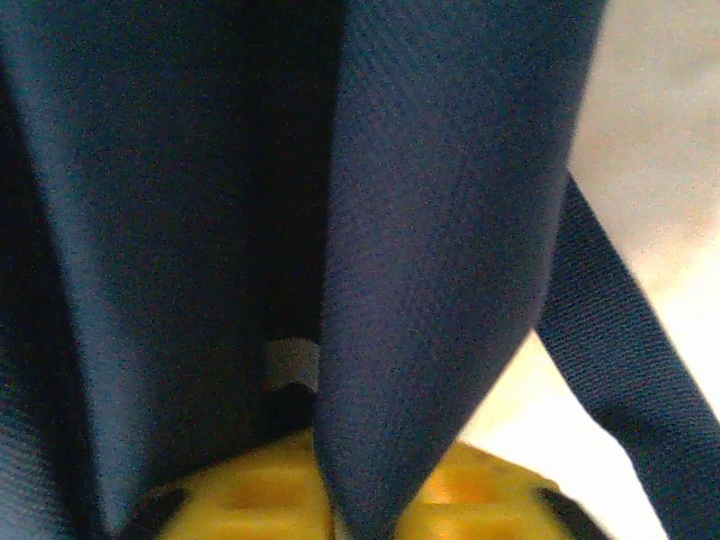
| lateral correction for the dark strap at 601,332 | Right |
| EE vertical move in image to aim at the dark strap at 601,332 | Up |
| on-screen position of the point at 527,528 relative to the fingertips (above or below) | Below |
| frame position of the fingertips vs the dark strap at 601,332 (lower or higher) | Lower |
